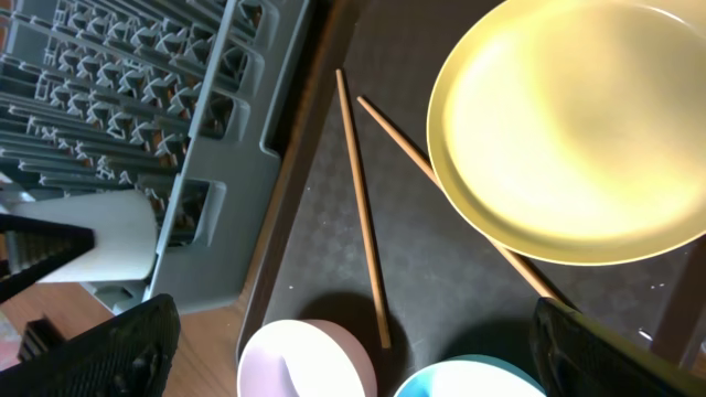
Point (118, 208) lies at roughly 29 cm from the camera.
The estimated depth of point (269, 54) from the camera is 30 cm.
Point (407, 269) has a depth from the camera of 28 cm.
Straight-line distance, point (269, 54) to point (359, 298): 22 cm.
In this photo, of point (661, 302) and point (354, 312), the more distant one is point (354, 312).
The distance between the lens and point (568, 117) is 24 cm.
The depth at point (359, 298) is 30 cm.
